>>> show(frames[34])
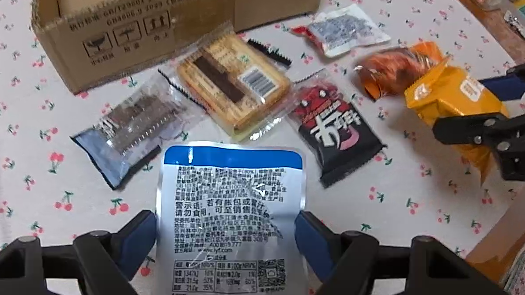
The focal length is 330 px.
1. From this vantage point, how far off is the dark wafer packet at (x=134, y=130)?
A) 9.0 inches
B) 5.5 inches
A) 9.0 inches
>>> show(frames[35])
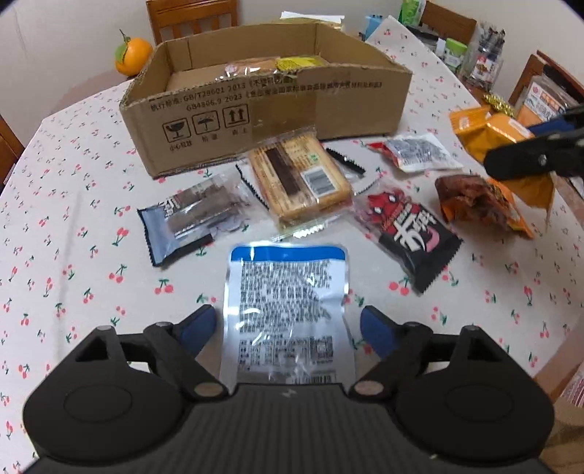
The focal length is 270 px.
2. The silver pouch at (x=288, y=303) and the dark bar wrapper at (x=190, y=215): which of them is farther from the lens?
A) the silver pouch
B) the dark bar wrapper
B) the dark bar wrapper
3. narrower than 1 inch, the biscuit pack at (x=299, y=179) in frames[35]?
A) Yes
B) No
B) No
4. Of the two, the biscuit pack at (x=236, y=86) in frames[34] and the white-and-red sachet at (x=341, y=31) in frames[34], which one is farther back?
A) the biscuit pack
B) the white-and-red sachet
B) the white-and-red sachet
